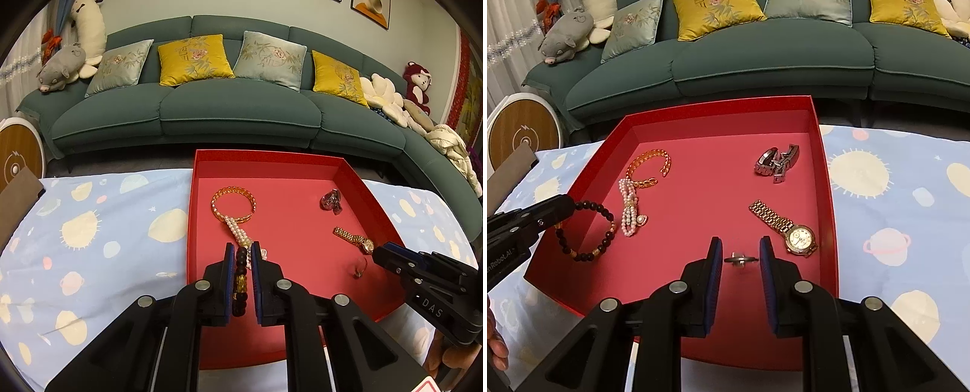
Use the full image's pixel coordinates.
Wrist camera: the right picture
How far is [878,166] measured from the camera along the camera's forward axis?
193 millimetres

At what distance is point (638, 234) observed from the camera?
0.21 meters

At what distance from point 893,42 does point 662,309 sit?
2.964 feet

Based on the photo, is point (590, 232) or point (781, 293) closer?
point (781, 293)

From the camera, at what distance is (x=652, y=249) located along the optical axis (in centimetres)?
19.5

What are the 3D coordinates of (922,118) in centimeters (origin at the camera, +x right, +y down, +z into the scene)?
(90.4, -34.8, 74.9)

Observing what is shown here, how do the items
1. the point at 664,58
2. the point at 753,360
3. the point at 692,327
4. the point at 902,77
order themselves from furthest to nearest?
the point at 664,58 > the point at 902,77 > the point at 753,360 > the point at 692,327

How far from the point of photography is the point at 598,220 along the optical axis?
0.23m

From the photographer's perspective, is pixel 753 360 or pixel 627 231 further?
pixel 627 231

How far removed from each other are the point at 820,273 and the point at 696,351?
0.10m

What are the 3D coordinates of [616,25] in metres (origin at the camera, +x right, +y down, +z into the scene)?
(-0.687, -0.990, 0.973)

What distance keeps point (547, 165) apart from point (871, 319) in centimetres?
52.7

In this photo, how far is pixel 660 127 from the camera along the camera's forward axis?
0.931 feet

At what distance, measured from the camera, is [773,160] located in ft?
0.71

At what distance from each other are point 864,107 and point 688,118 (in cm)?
80.5

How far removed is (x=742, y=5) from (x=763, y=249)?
3.684 feet

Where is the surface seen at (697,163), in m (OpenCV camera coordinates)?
(-0.034, -0.035, 0.255)

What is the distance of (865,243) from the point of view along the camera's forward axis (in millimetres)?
152

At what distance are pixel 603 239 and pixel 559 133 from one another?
1192 millimetres

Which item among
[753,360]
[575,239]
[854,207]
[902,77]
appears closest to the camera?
[753,360]

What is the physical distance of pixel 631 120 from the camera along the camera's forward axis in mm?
281

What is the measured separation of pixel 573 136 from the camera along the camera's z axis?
126.8cm

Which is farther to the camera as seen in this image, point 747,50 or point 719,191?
point 747,50
